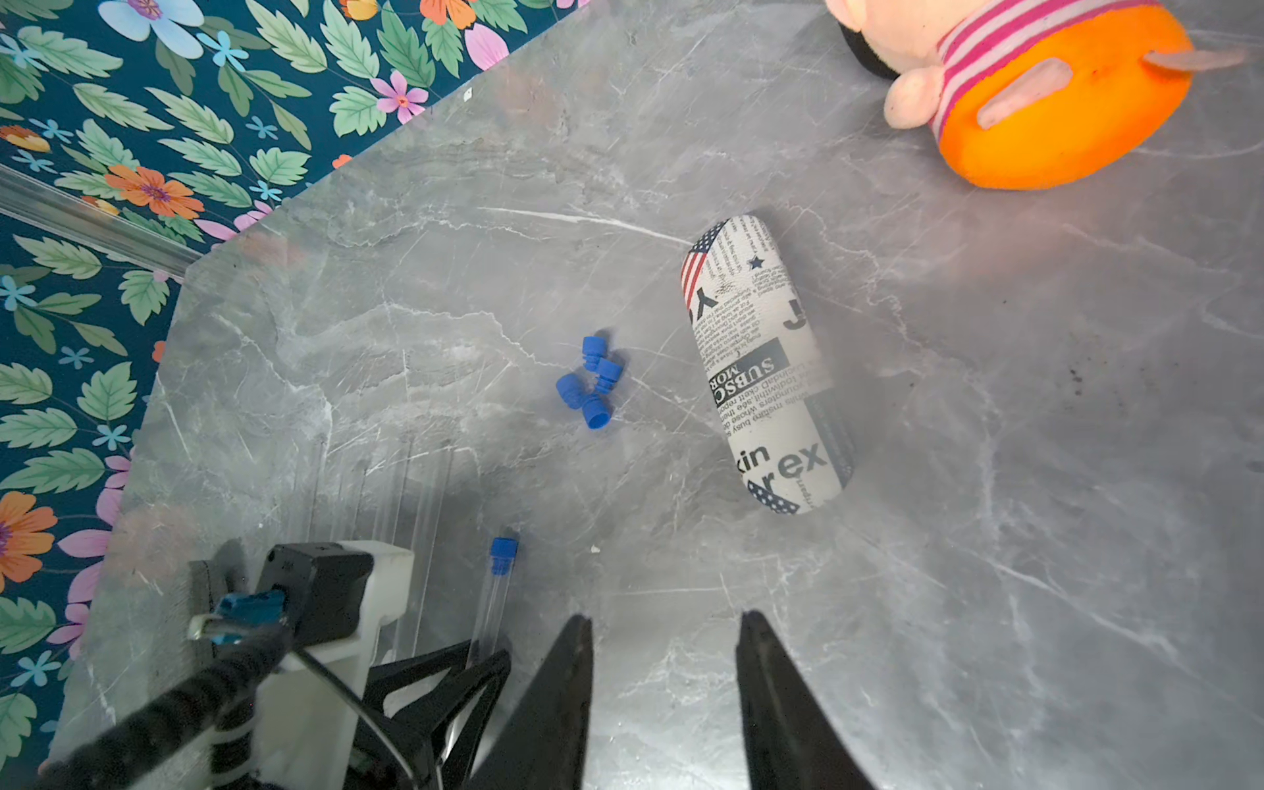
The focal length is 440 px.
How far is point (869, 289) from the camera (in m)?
0.244
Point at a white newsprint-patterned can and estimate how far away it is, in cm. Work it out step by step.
Location: (763, 370)
Opposite edges: (716, 225), (813, 508)
Size in the image = √((813 - 716)² + (508 - 225)²) = 299 px
Actual size ≈ 15.4 cm
Distance = focal length × actual size / size in the image = 440 × 15.4 / 299 = 22.7 cm
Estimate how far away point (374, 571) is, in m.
0.185
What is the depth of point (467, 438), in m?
0.335
